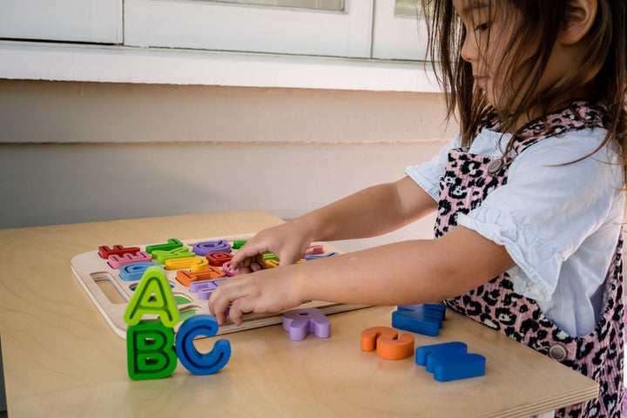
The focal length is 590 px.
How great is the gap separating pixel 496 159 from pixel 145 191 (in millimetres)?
718

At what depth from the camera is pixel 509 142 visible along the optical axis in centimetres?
76

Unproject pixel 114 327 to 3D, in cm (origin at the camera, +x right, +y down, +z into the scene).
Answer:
(-21, 13, 63)

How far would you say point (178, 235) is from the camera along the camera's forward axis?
1.01 meters

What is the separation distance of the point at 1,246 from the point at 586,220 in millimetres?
833

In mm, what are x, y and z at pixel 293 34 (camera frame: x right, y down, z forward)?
(-45, -382, 1294)

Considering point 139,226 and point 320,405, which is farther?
point 139,226

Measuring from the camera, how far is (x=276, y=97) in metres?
1.25

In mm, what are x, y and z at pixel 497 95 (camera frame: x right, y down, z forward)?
(236, -145, 756)

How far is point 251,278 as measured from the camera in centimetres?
66

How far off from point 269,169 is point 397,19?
0.48m

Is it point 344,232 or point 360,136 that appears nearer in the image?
point 344,232

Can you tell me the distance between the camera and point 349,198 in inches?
37.8

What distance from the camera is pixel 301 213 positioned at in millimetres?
1360

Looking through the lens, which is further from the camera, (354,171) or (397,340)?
(354,171)

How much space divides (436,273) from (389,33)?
0.92 metres

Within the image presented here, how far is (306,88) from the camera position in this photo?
49.8 inches

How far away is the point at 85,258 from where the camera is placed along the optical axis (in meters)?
0.84

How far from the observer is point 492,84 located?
75cm

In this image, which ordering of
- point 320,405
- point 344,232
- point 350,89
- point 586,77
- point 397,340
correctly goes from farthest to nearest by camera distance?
point 350,89 > point 344,232 > point 586,77 > point 397,340 > point 320,405

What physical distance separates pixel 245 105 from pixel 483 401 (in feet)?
2.82

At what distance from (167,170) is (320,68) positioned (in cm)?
38

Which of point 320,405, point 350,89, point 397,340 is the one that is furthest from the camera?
point 350,89
